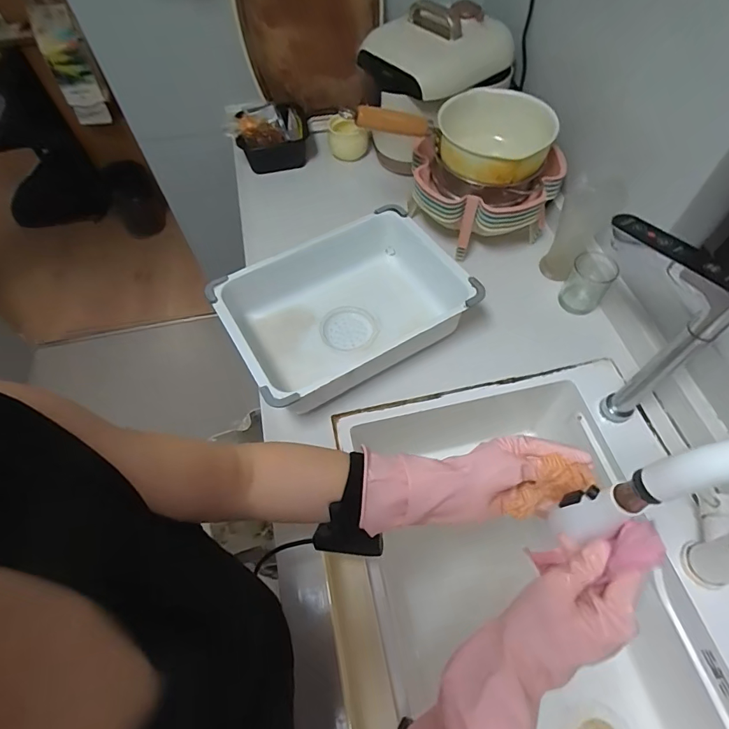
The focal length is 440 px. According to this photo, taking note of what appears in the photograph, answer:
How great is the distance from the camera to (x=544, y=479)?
17.28 inches

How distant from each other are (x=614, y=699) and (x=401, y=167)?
3.312ft

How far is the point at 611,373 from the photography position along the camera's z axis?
0.680 m

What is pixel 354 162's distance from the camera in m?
0.971

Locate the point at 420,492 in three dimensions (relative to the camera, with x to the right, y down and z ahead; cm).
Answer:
(5.3, 12.3, 41.9)

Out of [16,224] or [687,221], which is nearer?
[687,221]

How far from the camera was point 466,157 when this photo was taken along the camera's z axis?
2.249 feet

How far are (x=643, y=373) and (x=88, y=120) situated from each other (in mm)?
1969

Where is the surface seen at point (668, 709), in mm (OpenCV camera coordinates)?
(437, 496, 629)

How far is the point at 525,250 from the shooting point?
2.647 feet

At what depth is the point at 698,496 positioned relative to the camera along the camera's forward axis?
52.9cm

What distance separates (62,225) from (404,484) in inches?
89.24

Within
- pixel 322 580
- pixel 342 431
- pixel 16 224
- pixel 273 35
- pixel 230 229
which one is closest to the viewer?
pixel 322 580

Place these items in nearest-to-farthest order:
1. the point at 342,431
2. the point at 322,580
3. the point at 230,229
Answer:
the point at 322,580
the point at 342,431
the point at 230,229

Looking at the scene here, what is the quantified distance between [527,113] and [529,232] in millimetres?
194

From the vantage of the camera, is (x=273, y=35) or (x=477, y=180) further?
(x=273, y=35)

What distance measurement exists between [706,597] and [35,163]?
249.6cm

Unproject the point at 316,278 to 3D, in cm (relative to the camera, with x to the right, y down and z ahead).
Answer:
(-8.3, -14.8, 75.6)

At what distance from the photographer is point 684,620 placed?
0.530 metres

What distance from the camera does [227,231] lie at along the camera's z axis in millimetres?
1414

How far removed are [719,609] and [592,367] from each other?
1.104 ft

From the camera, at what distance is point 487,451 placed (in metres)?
0.439

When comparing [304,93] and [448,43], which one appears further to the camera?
[304,93]
